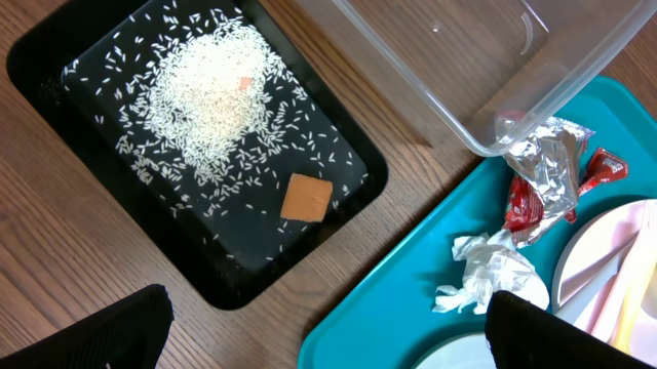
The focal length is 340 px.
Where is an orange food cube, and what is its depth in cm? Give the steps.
Pixel: (309, 190)
Endpoints: (301, 220), (312, 177)
Span in the image = sqrt((312 - 301)**2 + (220 - 177)**2) = 44 px
True span ~ 3.8 cm
Depth = focal length * true span / span in the image = 340 * 3.8 / 44 = 29.4 cm
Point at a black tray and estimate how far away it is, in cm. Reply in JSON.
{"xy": [74, 29], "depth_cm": 26.9}
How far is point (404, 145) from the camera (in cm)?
31.5
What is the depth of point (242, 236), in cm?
30.6
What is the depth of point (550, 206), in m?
0.277
